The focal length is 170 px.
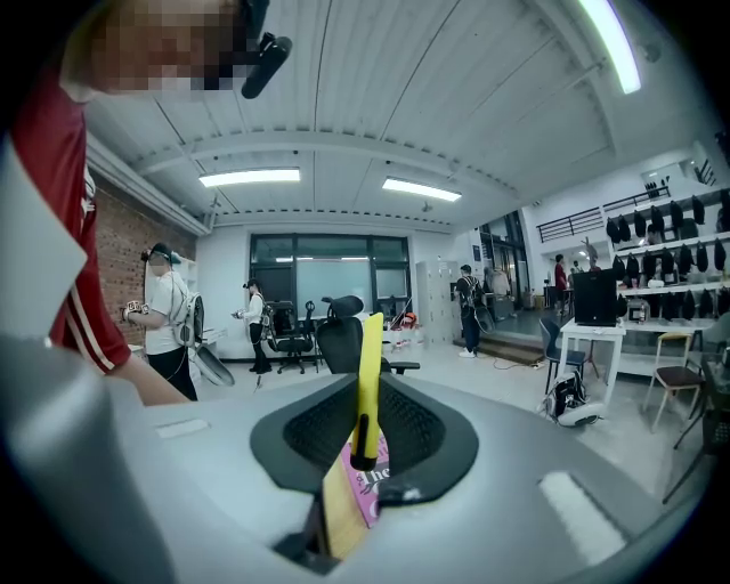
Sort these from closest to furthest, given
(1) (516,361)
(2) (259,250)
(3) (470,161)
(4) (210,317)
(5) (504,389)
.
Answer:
(5) (504,389) < (3) (470,161) < (1) (516,361) < (4) (210,317) < (2) (259,250)

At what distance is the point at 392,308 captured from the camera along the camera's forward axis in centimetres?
381.3

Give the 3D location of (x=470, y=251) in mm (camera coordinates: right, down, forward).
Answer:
(2683, -982, 4069)

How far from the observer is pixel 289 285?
10.732ft

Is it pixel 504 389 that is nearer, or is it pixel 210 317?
pixel 504 389

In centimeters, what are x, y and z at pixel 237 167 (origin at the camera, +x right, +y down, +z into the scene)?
(-164.3, -153.9, 158.6)

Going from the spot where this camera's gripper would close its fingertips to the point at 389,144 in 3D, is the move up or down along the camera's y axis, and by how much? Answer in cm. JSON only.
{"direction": "up", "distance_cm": 165.3}

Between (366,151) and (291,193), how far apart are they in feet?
4.920

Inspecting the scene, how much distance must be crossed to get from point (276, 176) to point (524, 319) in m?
5.638

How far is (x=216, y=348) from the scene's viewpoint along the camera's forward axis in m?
2.310

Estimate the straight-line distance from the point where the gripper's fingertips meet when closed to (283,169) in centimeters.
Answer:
206.4

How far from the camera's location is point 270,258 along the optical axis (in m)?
3.210

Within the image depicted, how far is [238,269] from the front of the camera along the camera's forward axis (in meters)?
2.749

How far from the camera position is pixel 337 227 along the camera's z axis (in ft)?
10.925

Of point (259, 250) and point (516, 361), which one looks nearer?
point (516, 361)

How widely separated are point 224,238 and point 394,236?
362.1cm

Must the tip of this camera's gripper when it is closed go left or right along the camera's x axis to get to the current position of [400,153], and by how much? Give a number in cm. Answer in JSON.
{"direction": "right", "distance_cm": 37.1}

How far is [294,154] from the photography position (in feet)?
5.333

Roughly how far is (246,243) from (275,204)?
0.944 meters

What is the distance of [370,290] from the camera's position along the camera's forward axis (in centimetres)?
372.8

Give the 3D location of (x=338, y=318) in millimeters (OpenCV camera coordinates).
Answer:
(-197, 198, 1116)

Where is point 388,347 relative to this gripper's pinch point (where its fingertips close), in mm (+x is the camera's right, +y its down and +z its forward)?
(396, 1065, 3072)

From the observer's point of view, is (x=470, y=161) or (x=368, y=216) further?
(x=368, y=216)

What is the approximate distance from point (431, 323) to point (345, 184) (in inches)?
114.02

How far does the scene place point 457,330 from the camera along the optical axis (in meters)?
3.380

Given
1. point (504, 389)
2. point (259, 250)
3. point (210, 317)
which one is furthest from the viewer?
point (259, 250)

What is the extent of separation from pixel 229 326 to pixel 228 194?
227.2 cm
